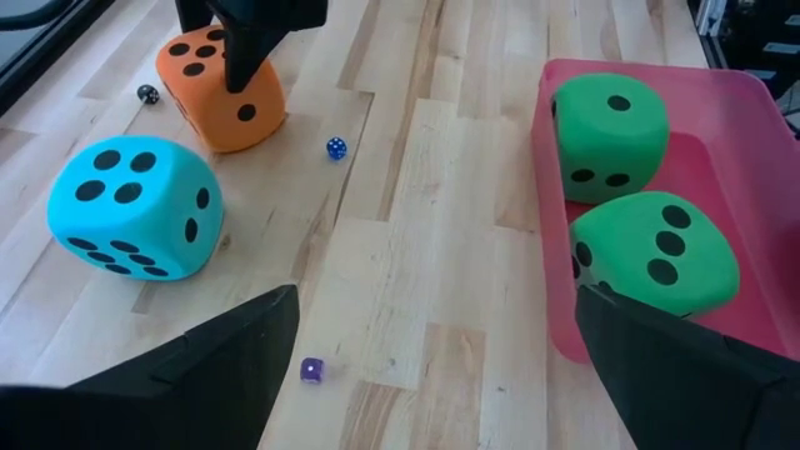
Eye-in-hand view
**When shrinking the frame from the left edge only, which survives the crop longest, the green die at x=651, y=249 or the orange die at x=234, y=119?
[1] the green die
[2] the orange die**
1

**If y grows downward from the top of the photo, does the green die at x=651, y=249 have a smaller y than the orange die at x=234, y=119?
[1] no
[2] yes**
1

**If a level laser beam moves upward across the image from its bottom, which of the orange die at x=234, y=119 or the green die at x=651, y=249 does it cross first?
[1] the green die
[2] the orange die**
1

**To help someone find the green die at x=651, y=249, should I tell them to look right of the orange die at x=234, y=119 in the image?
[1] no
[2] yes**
2

